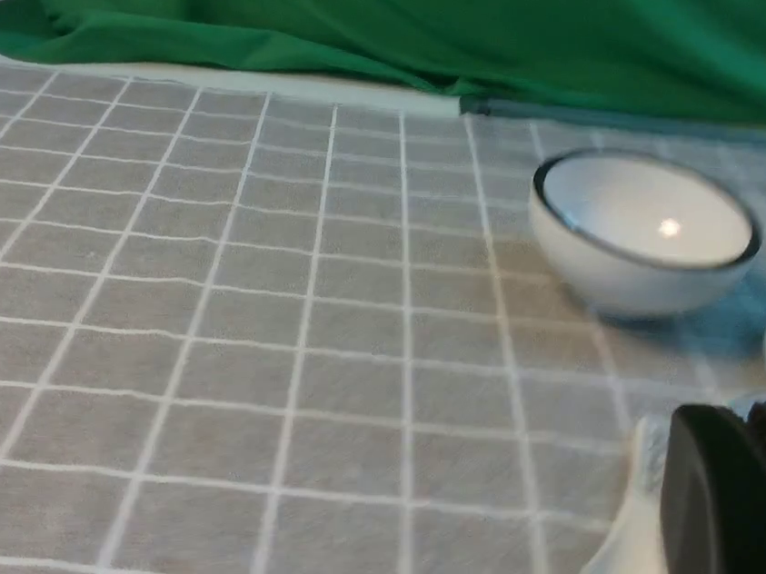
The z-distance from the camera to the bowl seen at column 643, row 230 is 42.8 cm.
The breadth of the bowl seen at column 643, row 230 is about 10.3 cm.
